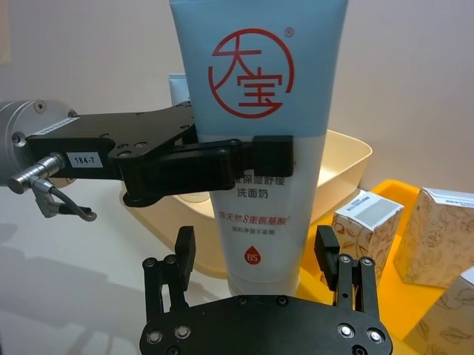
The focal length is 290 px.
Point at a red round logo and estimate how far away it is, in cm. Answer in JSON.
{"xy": [261, 85], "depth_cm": 11.8}
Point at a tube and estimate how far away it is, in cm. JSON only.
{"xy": [259, 58], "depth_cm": 11.2}
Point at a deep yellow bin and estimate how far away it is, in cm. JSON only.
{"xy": [404, 302], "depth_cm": 29.1}
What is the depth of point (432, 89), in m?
0.39
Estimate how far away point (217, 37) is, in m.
0.11
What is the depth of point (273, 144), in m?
0.12
